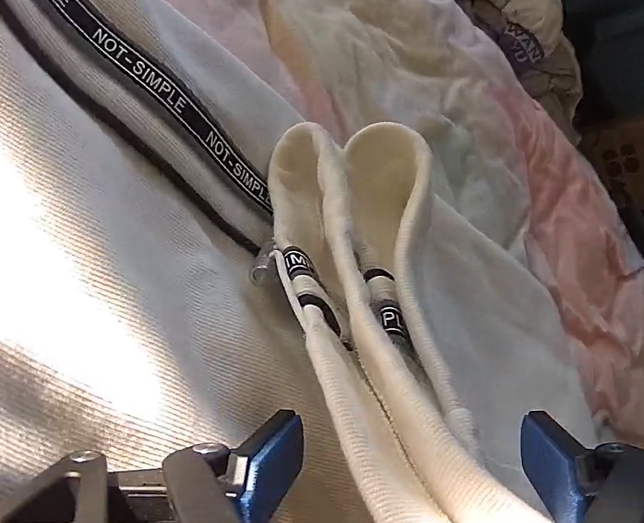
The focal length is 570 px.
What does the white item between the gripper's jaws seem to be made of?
Ribbed, woven-looking fabric
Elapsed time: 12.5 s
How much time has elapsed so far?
12.5 seconds
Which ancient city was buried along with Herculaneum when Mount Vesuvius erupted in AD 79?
Pompeii
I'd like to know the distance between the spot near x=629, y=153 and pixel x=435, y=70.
The distance of the spot near x=629, y=153 from pixel x=435, y=70 is about 55.9 inches.
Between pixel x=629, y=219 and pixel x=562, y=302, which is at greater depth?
Comparing how far pixel x=629, y=219 and pixel x=562, y=302 are from the camera, the farther is pixel x=629, y=219.
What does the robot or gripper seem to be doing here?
It seems to be handling or folding a piece of white fabric, possibly a garment.
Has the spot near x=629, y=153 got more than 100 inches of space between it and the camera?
No.
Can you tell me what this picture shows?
A gripper with blue-tipped jaws is positioned around a fold of white fabric with black lettered trim, with rumpled pastel cloth behind it.
